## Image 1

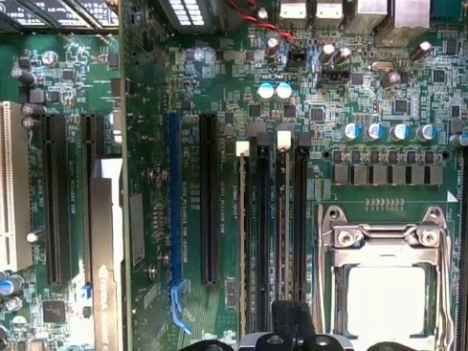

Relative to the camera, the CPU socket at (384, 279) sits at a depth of 19.5 cm.
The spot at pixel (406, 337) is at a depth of 19.5 cm.
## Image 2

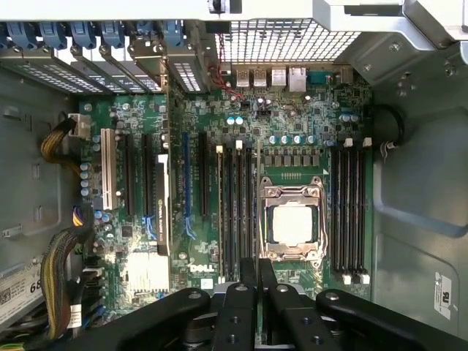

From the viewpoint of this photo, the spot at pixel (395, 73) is 22.8 cm away.
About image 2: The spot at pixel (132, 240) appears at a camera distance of 31.9 cm.
